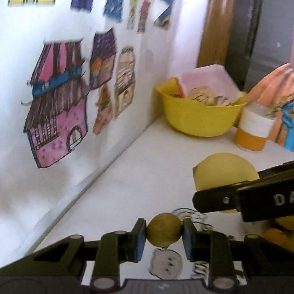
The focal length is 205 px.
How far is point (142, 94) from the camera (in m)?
0.373
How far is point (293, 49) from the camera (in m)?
0.539
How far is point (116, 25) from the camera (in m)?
0.186
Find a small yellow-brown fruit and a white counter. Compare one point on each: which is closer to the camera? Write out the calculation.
Small yellow-brown fruit: at (164, 230), depth ≈ 13.3 cm
White counter: at (157, 176), depth ≈ 31.9 cm
Comparison: 13.3 < 31.9
Answer: small yellow-brown fruit
